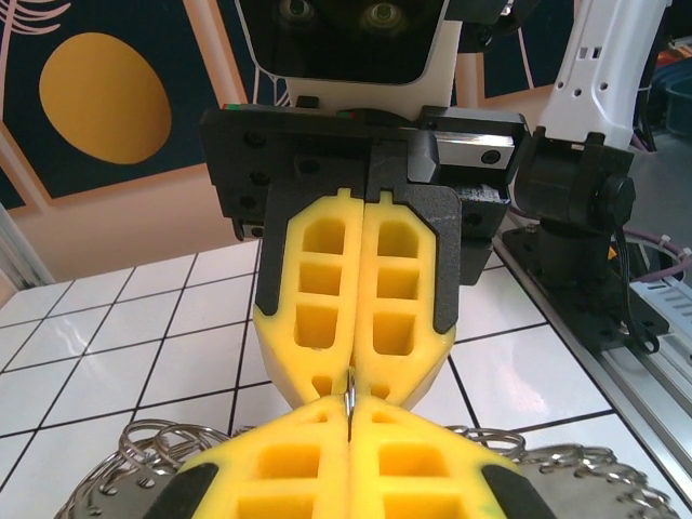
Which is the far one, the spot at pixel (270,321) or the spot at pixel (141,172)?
That would be the spot at pixel (141,172).
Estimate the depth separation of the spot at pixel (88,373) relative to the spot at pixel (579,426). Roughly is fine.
Around 6 inches deeper.
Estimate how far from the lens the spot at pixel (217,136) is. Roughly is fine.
5 inches, roughly.
